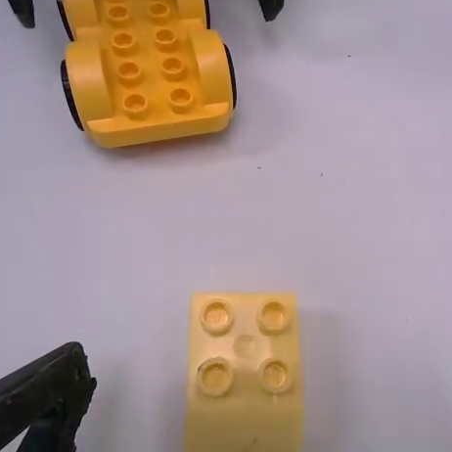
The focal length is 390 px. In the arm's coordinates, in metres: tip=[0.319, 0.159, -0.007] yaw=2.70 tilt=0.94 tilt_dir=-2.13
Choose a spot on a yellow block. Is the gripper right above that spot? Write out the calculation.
Yellow block: at (245, 375)
Where the gripper would land: (271, 366)
Error right in the image ≈ -0.008 m
Error up in the image ≈ -0.003 m
Image right, in the arm's axes = (cos(yaw), sin(yaw)) = (cos(2.70), sin(2.70)) = (-0.904, 0.427)
Image up, in the arm's axes = (-sin(yaw), cos(yaw)) = (-0.427, -0.904)
Move = error right * image right + error up * image up = -0.008 * (-0.904, 0.427) + (-0.003) * (-0.427, -0.904) = (0.009, -0.001) m
Target = tip + move = (0.319, 0.159) + (0.009, -0.001) = (0.328, 0.158) m
Distance to move = sqrt(0.009^2 + (-0.001)^2) = 0.009 m
Lined up (within 0.02 m)? 0.009 < 0.02, so yes
